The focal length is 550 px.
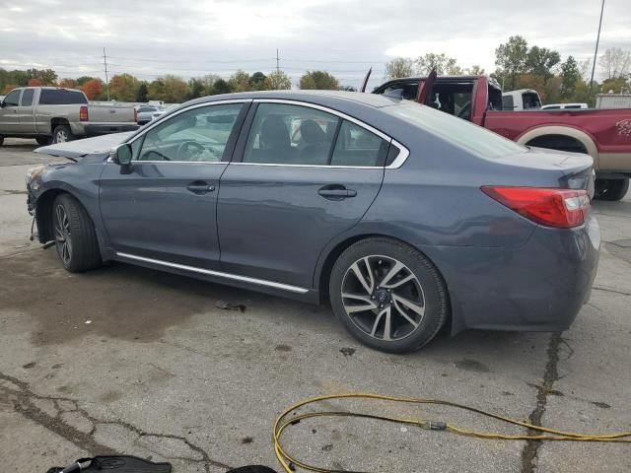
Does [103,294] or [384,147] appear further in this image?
[103,294]

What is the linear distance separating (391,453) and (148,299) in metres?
2.60

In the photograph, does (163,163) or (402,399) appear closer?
(402,399)

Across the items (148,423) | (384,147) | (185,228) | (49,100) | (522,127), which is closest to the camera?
(148,423)

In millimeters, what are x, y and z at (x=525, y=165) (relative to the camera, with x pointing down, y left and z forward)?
(-404, -1190, 3094)

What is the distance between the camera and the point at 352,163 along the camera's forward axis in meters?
3.42

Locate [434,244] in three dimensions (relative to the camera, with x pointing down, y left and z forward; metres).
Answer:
(0.05, -0.67, 3.09)

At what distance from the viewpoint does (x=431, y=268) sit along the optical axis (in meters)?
3.16

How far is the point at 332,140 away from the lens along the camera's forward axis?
11.5 feet

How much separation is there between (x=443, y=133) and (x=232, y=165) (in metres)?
1.46

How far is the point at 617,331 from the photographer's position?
12.6 feet

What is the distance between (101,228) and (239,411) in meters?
2.49

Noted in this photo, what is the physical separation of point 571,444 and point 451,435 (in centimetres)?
55

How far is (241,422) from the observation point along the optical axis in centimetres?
274

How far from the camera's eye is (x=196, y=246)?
13.3 feet

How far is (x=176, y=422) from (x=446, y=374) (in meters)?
1.54

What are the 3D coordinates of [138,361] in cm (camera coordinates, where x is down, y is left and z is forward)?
(77, 109, 337)

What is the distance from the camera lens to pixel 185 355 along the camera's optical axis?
11.3 ft

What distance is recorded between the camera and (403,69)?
5119 cm

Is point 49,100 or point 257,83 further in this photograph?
point 257,83

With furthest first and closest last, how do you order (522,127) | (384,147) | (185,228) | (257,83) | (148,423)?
(257,83) → (522,127) → (185,228) → (384,147) → (148,423)

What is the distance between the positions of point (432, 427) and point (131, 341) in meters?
2.06

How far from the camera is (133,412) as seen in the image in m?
2.82
